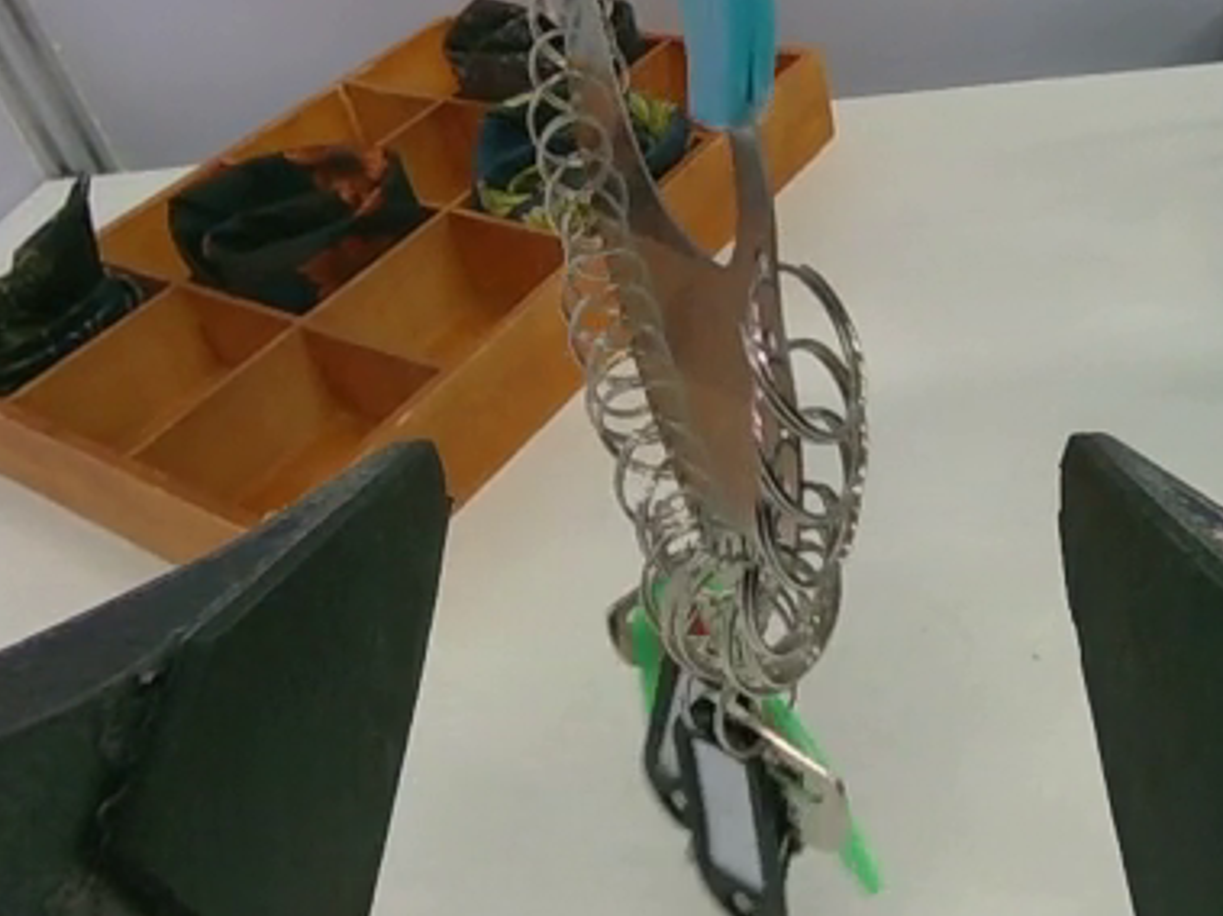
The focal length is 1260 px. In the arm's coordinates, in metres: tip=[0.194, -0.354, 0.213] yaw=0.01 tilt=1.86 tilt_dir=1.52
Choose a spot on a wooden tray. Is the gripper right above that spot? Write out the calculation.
Wooden tray: pixel (214, 404)
Where the gripper would land: below the picture
Gap right in the picture ≈ -0.239 m
Gap up in the picture ≈ 0.250 m
Picture right, in the arm's axes = (cos(yaw), sin(yaw)) = (cos(0.01), sin(0.01)) = (1.000, 0.010)
Picture up, in the arm's axes = (-sin(yaw), cos(yaw)) = (-0.010, 1.000)
Move = gap right * picture right + gap up * picture up = -0.239 * (1.000, 0.010) + 0.250 * (-0.010, 1.000) = (-0.241, 0.248) m
Goal = tip + move = (0.194, -0.354) + (-0.241, 0.248) = (-0.047, -0.106) m
Distance to move = sqrt((-0.241)^2 + 0.248^2) = 0.346 m
Lined up (within 0.02 m)? 0.346 >= 0.02, so no
